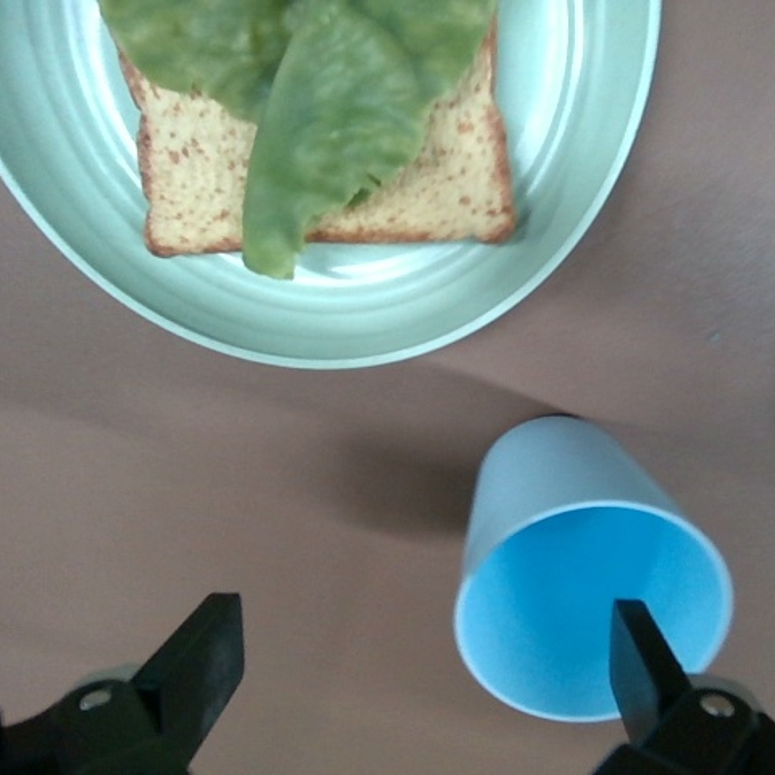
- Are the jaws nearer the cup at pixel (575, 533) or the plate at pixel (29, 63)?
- The cup.
